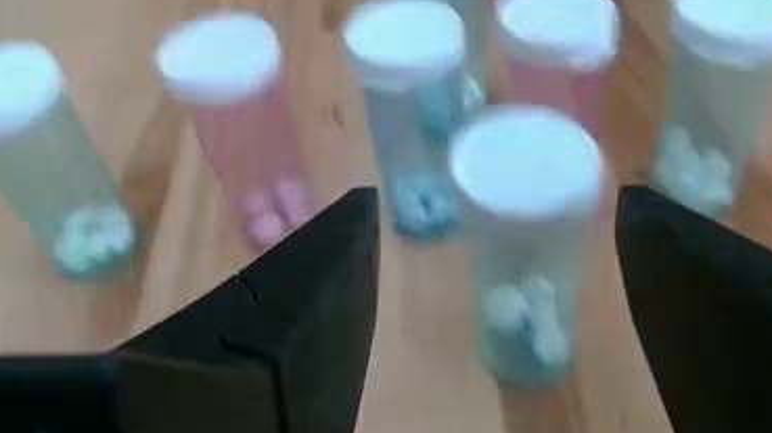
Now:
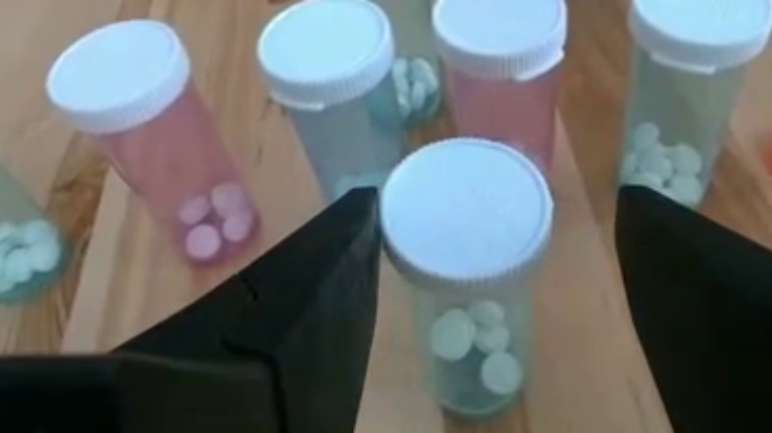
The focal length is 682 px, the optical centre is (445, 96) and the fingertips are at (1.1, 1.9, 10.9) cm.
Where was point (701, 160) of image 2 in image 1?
[731, 163]
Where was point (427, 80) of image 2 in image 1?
[475, 93]
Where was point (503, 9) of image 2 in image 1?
[561, 10]
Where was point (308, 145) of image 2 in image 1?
[378, 134]
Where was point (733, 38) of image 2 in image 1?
[764, 31]
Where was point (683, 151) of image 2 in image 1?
[713, 154]
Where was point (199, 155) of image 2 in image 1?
[274, 147]
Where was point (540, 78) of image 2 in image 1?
[593, 71]
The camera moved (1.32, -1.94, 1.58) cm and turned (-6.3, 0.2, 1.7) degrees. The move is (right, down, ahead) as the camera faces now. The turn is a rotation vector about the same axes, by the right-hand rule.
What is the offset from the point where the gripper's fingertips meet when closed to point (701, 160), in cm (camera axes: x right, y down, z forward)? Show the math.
Same point in image 1: (731, 163)
Lens distortion: small
With the camera's turn undone = (731, 163) rotated by (6.3, -0.2, -1.7) degrees = (728, 79)
Disparity in y = 79 − 160 = -81 px
Pixels from centre = 79 − 96 = -17 px
Depth = (focal length × move down − pixels from centre × move ahead) / disparity = (682 × (-1.94) − (-17) × 1.58) / (-81) = (-1323.08 − (-26.86)) / (-81) = -1296.22 / (-81) = 16.0 cm
Right of the camera = (x − centre x) × depth / focal length = (701 − 445) × 16.0 / 682 = 6.0 cm
Down from the camera = (y − centre y) × depth / focal length = (160 − 96) × 16.0 / 682 = 1.5 cm
From the fingertips = (right, down, depth) − fingertips = (6.0, 1.5, 16.0) − (1.1, 1.9, 10.9) = (4.9, -0.4, 5.1) cm
Between the fingers? no
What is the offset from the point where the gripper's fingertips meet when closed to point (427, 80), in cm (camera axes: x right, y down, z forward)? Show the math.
Same point in image 1: (475, 93)
Lens distortion: small
With the camera's turn undone = (475, 93) rotated by (6.3, -0.2, -1.7) degrees = (472, 17)
Disparity in y = 17 − 80 = -63 px
Pixels from centre = 17 − 96 = -79 px
Depth = (focal length × move down − pixels from centre × move ahead) / disparity = (682 × (-1.94) − (-79) × 1.58) / (-63) = (-1323.08 − (-124.82)) / (-63) = -1198.26 / (-63) = 19.0 cm
Right of the camera = (x − centre x) × depth / focal length = (427 − 445) × 19.0 / 682 = -0.5 cm
Down from the camera = (y − centre y) × depth / focal length = (80 − 96) × 19.0 / 682 = -0.4 cm
From the fingertips = (right, down, depth) − fingertips = (-0.5, -0.4, 19.0) − (1.1, 1.9, 10.9) = (-1.6, -2.3, 8.1) cm
Between the fingers? no
